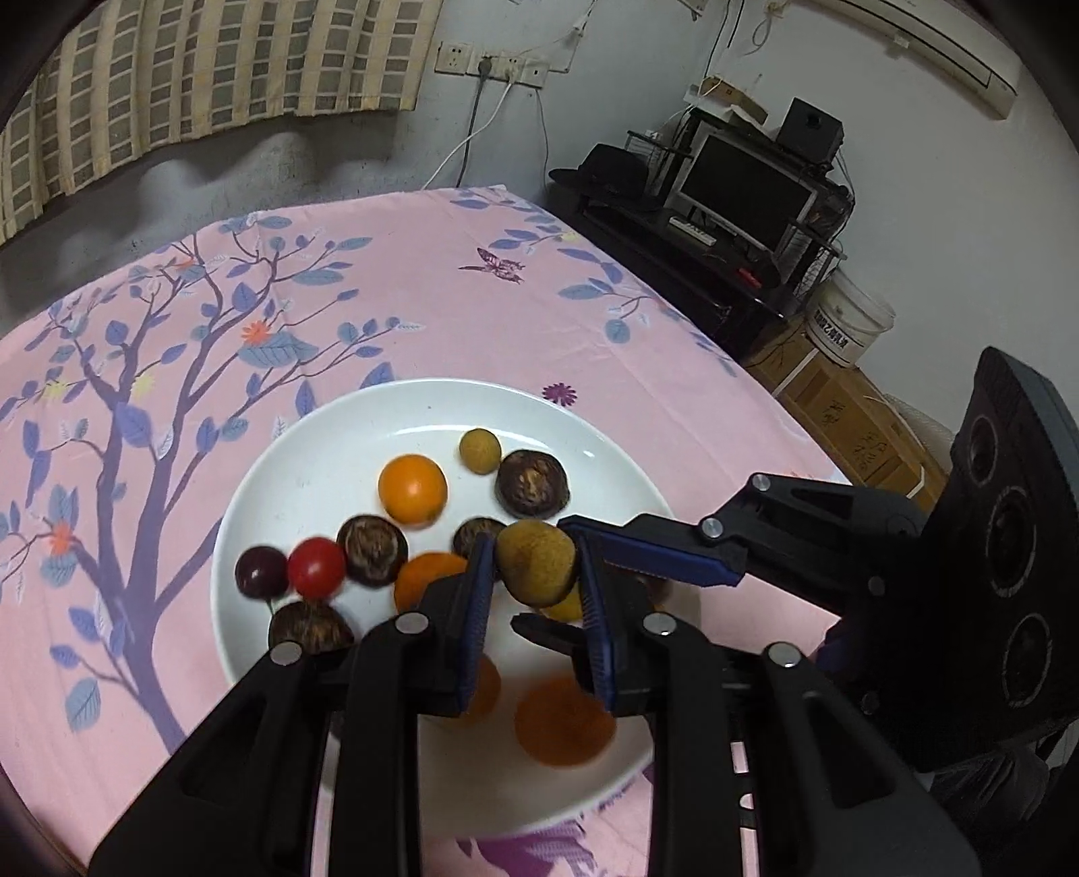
Which vertical edge of the picture, left or right, is furthest from the monitor?
Options: left | right
Answer: left
Making a two-panel strip of the dark cherry @ column 260, row 572 and the monitor arranged as they are in the photo, which panel goes on the right, the monitor or the dark cherry @ column 260, row 572?
Options: the dark cherry | the monitor
Answer: the monitor
Cropping in from just one edge, from which edge, bottom or top, would the red cherry tomato @ column 315, row 569 survive longer than the monitor?
Options: top | bottom
Answer: top
Suppose a depth sensor read the monitor as exactly as far away as the dark cherry @ column 260, row 572, and the reading for the dark cherry @ column 260, row 572 was accurate. Was the reading for the monitor too high or too low?
Options: too high | too low
Answer: too low
